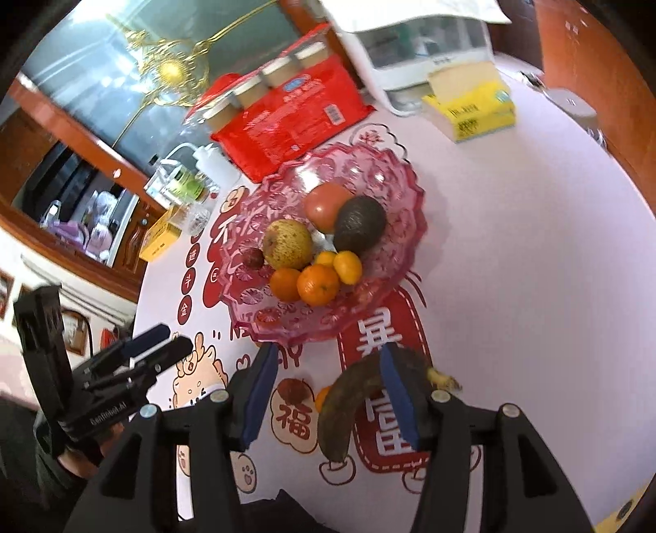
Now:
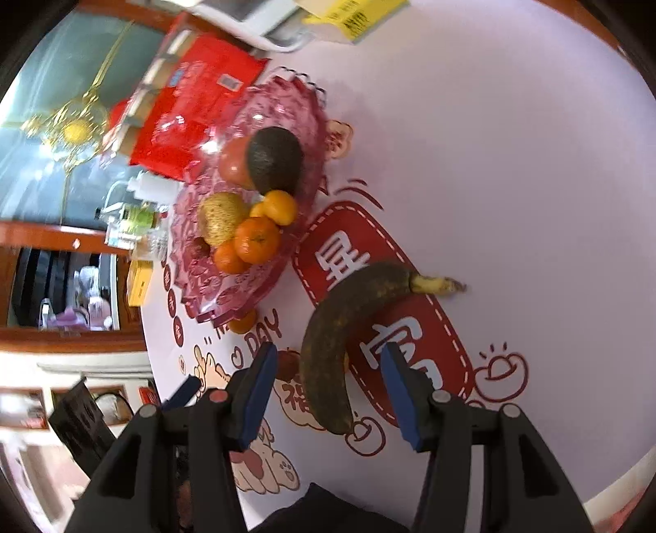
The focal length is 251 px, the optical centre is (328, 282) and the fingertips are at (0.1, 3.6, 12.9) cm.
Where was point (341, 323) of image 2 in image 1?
[370, 383]
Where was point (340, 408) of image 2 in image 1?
[343, 444]
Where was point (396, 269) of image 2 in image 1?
[420, 359]
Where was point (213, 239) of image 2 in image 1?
[274, 260]
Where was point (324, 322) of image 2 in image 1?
[359, 378]
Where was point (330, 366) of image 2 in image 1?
[349, 412]
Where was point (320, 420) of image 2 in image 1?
[325, 448]
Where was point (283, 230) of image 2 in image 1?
[342, 287]
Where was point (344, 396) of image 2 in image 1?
[348, 436]
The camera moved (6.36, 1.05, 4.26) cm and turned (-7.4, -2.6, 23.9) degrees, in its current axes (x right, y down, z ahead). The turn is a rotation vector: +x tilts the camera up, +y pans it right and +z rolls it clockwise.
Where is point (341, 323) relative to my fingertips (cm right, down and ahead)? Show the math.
In image 1: (370, 383)
Lens distortion: too large to triangulate
Depth ≈ 16.4 cm
Right of the camera = (x − centre x) × depth ÷ focal length = (341 − 328) × 16.4 ÷ 251 = 0.8 cm
Down from the camera = (y − centre y) × depth ÷ focal length = (323 − 282) × 16.4 ÷ 251 = 2.7 cm
From the fingertips = (right, down, depth) − fingertips = (0.8, 2.7, 16.4) − (0.1, 3.6, 12.9) = (0.7, -0.9, 3.5) cm
Between the fingers? no
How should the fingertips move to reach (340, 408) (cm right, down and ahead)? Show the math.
In image 1: (343, 444)
Lens distortion: too large to triangulate
Depth ≈ 14.8 cm
Right of the camera ≈ 0.8 cm
Down from the camera ≈ 8.2 cm
From the fingertips = (right, down, depth) − fingertips = (0.8, 8.2, 14.8) − (0.1, 3.6, 12.9) = (0.7, 4.6, 1.9) cm
Between the fingers? no
